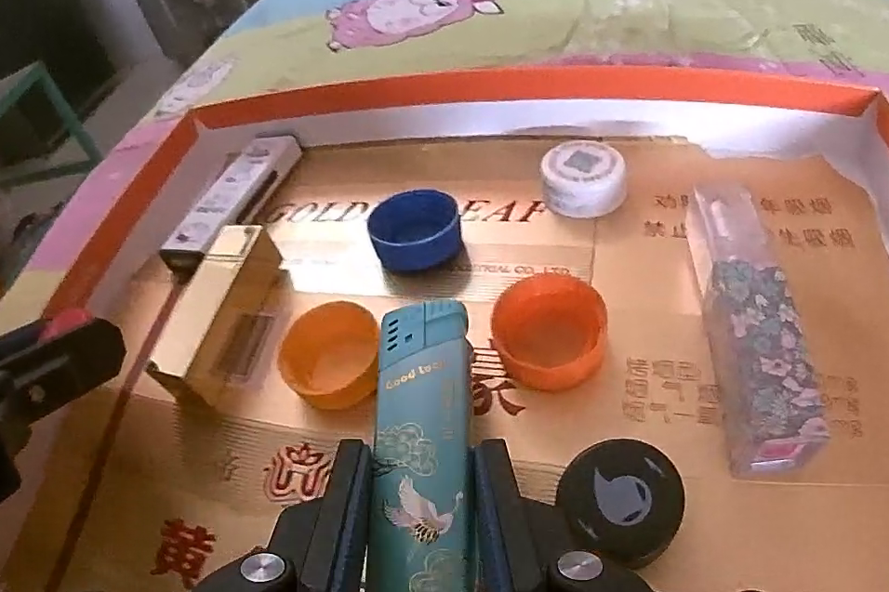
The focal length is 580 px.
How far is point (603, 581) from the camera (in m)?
0.073
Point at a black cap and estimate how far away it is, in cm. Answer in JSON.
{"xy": [620, 495], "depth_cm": 11.4}
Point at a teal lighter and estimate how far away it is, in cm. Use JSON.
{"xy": [418, 567], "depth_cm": 10.6}
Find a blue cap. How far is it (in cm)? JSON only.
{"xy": [414, 228], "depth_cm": 19.1}
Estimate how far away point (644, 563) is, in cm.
11.2
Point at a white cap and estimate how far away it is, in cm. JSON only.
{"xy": [584, 177], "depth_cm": 18.0}
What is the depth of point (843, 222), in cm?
15.4
